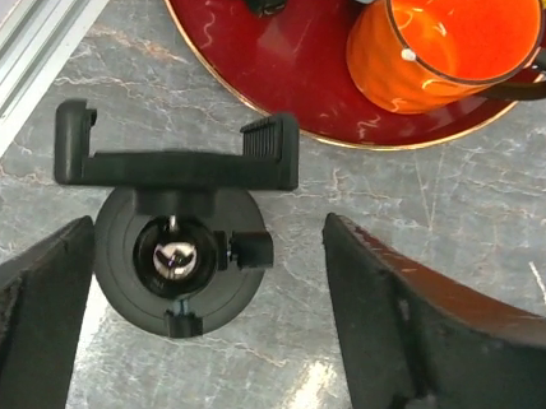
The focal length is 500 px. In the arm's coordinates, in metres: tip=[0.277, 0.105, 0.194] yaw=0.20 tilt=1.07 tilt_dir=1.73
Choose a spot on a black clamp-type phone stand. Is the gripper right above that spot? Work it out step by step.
Black clamp-type phone stand: at (184, 259)
Going straight down, the gripper lands at: (208, 230)
Gap right in the image ≈ -0.007 m
Gap up in the image ≈ -0.009 m
Image right, in the arm's axes = (cos(yaw), sin(yaw)) = (cos(0.20), sin(0.20)) = (0.980, 0.199)
Image up, in the arm's axes = (-sin(yaw), cos(yaw)) = (-0.199, 0.980)
Move = gap right * image right + gap up * image up = -0.007 * (0.980, 0.199) + (-0.009) * (-0.199, 0.980) = (-0.005, -0.010) m
Target = tip + move = (0.277, 0.105) + (-0.005, -0.010) = (0.272, 0.095) m
Distance to move = sqrt((-0.005)^2 + (-0.010)^2) = 0.011 m
Lined up (within 0.02 m)? 0.011 < 0.02, so yes
